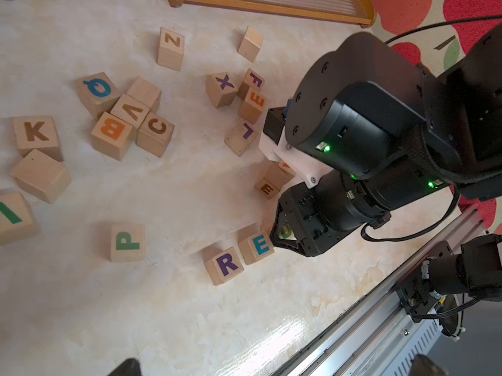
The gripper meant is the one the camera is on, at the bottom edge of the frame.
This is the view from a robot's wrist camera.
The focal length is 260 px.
With 300 millimetres more along my pointing direction, would I still be short of the plain block at (40,175)?
Answer:
No.
How far do I shift left or right to line up with the plain block at (40,175)?
Answer:
202 millimetres left, more or less.
